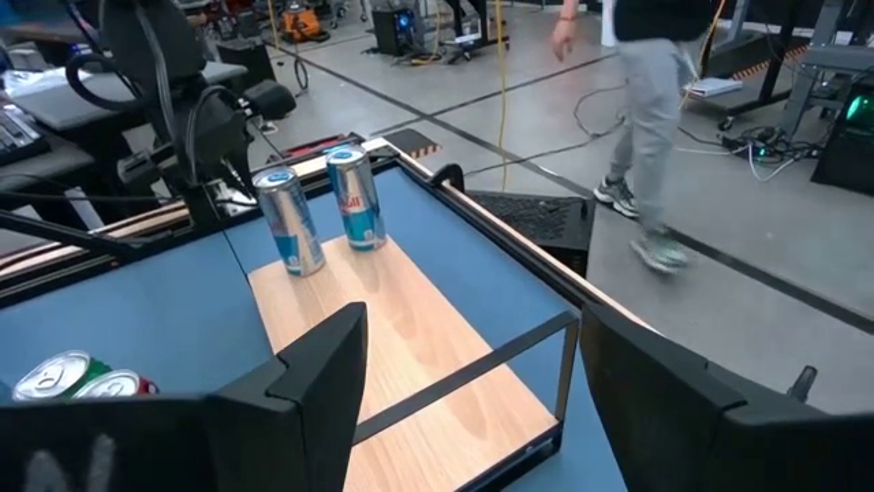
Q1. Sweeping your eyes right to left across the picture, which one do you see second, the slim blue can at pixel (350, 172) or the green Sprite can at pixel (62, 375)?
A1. the green Sprite can

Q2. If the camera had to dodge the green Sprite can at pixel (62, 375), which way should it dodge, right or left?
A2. right

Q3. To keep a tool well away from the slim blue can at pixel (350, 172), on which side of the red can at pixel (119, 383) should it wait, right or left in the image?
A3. left

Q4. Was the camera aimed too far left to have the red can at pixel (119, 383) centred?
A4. no

